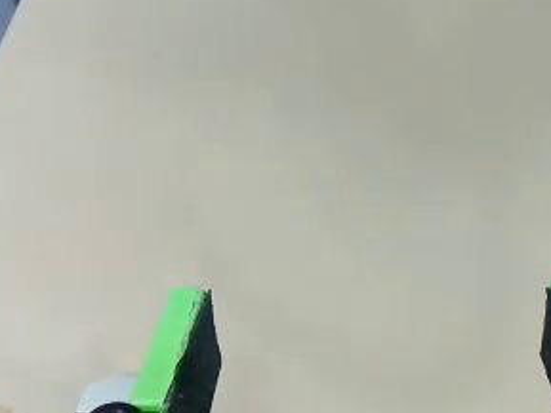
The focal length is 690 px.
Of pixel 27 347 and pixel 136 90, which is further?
pixel 136 90

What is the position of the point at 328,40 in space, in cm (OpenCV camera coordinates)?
(3.6, -11.3, 46.5)

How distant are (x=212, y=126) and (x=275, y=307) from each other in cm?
12.7

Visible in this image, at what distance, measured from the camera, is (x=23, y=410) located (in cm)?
40.0

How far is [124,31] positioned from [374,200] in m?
0.224

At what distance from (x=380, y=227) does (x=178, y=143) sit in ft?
0.467

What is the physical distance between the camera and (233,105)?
0.456m

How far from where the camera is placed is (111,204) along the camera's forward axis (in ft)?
1.447

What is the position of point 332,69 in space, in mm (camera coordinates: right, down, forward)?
(38, -91, 456)

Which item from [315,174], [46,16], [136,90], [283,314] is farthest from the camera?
[46,16]

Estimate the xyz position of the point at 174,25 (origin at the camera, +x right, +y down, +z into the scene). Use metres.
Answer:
(-0.075, -0.129, 0.486)

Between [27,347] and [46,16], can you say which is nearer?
[27,347]

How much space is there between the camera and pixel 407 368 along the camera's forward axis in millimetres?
380

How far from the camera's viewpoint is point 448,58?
17.61 inches

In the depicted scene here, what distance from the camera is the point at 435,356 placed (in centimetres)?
38.0

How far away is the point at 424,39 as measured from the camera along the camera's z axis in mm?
455

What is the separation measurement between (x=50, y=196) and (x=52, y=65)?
0.105m

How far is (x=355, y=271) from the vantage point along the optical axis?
40.5 centimetres

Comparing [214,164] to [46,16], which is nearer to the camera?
[214,164]

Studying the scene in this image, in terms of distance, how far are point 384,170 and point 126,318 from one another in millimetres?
183

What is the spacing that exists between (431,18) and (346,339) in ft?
0.755

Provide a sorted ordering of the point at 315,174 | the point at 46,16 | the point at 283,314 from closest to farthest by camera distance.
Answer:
1. the point at 283,314
2. the point at 315,174
3. the point at 46,16

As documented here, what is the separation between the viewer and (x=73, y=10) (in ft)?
1.661
